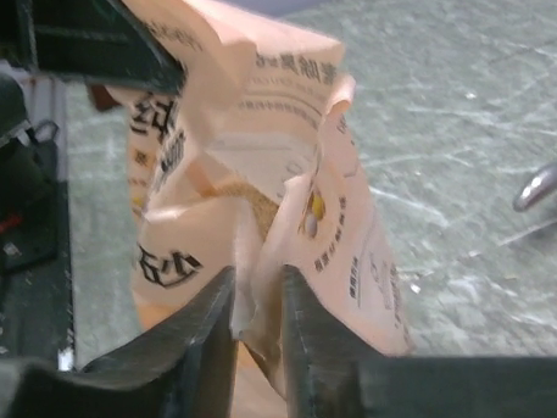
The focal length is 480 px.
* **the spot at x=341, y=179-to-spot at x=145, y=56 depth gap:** 2.2 inches
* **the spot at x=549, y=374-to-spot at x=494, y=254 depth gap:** 13.0 inches
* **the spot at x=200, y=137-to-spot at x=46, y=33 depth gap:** 3.0 inches
